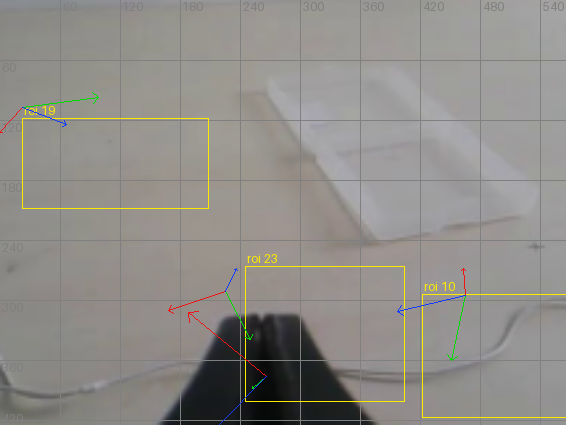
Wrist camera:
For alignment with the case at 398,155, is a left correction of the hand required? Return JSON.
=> {"estimate": false}
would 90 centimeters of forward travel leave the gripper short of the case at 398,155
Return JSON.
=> {"estimate": false}
